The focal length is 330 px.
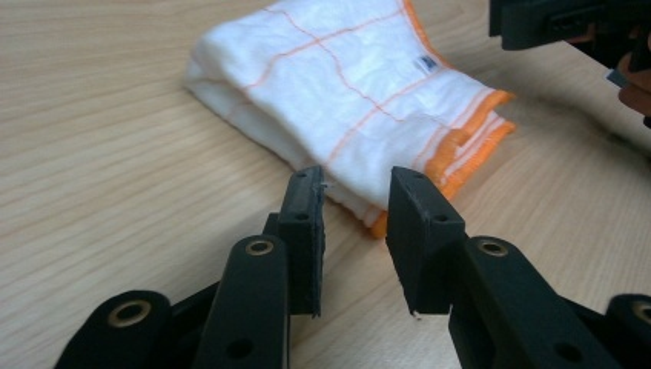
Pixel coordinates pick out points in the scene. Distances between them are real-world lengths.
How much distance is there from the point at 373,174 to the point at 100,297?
0.099 metres

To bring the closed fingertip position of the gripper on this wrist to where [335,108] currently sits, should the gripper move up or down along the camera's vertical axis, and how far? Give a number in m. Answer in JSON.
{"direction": "up", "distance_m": 0.040}

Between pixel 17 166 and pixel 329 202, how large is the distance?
0.114m

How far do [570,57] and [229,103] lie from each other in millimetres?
352

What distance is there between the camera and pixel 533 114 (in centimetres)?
24.0

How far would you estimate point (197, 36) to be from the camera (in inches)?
7.40

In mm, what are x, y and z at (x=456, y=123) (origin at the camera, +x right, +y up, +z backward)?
(63, 29, -160)

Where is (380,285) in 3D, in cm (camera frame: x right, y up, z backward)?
(2.1, -3.8, -12.7)

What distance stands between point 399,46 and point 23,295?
0.194m

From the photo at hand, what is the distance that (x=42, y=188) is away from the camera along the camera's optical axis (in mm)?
115

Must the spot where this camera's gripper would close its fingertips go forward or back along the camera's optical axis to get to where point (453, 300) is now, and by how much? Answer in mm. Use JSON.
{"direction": "back", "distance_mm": 39}

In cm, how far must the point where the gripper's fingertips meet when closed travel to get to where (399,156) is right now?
3.3

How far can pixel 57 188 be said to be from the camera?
4.57 inches

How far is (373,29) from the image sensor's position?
0.183m

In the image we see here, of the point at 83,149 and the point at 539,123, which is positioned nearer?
the point at 83,149

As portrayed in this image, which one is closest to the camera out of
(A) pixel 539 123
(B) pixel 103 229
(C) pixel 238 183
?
(B) pixel 103 229

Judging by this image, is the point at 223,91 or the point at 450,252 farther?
the point at 223,91

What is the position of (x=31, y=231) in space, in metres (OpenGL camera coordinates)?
(-0.094, -0.015, -0.105)

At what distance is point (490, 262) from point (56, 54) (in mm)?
195

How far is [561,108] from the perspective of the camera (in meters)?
0.258

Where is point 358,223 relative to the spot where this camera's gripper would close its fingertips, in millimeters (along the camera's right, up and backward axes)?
(4, -9, -28)

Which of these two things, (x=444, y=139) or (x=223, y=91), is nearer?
(x=444, y=139)

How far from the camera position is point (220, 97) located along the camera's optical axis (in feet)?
0.501

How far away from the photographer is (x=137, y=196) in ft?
0.400

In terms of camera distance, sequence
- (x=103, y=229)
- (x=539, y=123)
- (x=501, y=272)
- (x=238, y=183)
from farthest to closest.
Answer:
1. (x=539, y=123)
2. (x=238, y=183)
3. (x=103, y=229)
4. (x=501, y=272)

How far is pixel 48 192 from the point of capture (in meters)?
0.114

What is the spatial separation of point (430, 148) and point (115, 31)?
17.0 centimetres
